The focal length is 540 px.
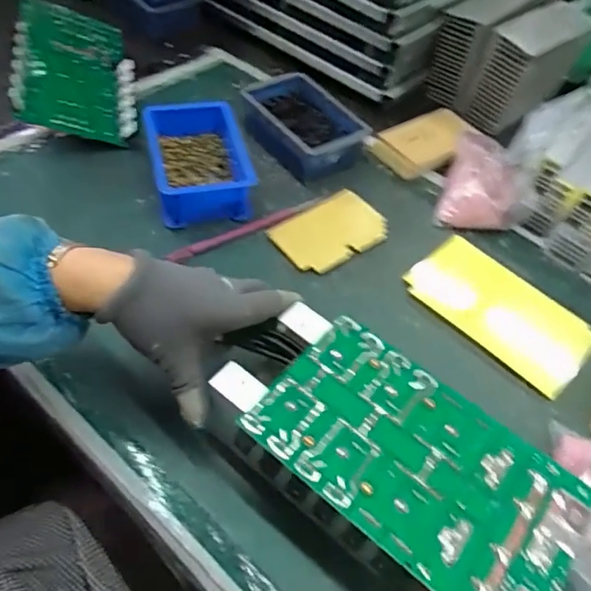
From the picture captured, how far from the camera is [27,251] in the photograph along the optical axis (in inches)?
13.92

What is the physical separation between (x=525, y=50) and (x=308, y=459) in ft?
1.930

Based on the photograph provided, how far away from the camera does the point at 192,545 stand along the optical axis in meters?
0.384

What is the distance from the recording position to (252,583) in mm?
372

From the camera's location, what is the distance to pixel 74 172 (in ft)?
2.133

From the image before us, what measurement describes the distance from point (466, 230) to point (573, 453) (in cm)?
27.3

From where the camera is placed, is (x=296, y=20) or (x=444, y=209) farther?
(x=296, y=20)

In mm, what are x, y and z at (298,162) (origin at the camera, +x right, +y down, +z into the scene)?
(3, -155, 630)

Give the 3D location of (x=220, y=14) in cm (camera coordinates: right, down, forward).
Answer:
(-11.7, -43.5, 83.5)

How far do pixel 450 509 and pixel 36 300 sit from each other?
29.7 centimetres

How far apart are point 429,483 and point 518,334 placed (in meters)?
1.070

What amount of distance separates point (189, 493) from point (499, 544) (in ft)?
0.720

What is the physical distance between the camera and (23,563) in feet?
1.609

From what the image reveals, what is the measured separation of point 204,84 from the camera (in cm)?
75.0

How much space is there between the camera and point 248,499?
41.1 centimetres

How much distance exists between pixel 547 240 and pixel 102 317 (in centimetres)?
49.1

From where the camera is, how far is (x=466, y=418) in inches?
14.82

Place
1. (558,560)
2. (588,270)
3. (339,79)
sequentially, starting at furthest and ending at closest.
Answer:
(339,79) → (588,270) → (558,560)

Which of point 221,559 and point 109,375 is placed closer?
point 221,559

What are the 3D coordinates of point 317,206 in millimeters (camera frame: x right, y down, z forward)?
(24, -101, 610)

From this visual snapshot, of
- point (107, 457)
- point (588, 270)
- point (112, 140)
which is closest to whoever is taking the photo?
point (107, 457)

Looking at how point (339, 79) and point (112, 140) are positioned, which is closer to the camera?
point (112, 140)

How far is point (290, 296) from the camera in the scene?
433 millimetres
